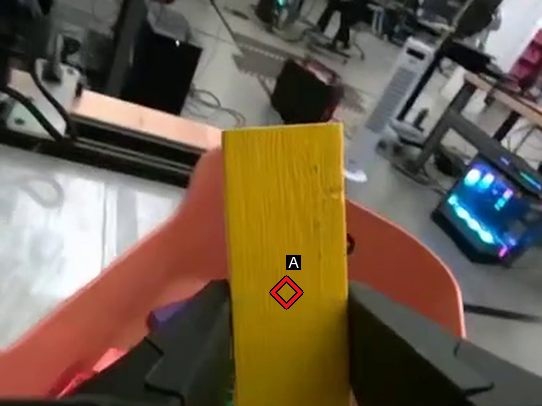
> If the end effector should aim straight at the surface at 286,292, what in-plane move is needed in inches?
Right: 0.0 in, then up: 0.4 in.
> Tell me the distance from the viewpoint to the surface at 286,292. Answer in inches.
3.8 in.
